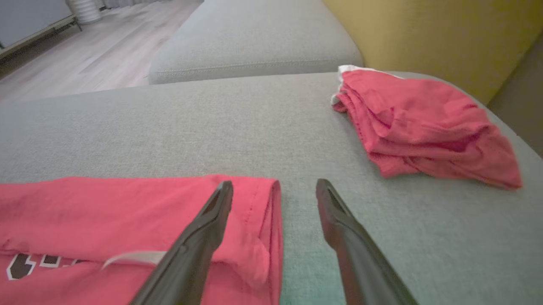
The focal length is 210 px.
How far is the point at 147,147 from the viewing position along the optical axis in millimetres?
234

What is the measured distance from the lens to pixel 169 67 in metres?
0.516

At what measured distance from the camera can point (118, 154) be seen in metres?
0.229

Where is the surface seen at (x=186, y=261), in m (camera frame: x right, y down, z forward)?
(-0.027, 0.034, 0.063)

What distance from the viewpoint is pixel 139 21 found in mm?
2373

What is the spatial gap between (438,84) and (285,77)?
0.217 m

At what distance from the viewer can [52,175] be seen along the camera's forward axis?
21.3 cm

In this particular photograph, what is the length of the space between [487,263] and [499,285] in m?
0.016

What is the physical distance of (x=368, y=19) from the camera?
531 millimetres

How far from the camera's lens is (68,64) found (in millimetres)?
1598

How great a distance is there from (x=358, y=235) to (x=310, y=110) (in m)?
0.219

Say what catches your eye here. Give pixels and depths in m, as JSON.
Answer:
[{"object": "cushion", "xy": [260, 39], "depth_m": 0.538}]

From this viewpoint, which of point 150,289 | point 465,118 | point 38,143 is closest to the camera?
point 150,289

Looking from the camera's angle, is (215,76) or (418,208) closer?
(418,208)

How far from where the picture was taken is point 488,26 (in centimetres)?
38.7

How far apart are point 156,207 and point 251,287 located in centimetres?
9.5

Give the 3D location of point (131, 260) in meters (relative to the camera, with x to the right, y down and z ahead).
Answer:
(-0.095, 0.073, 0.135)
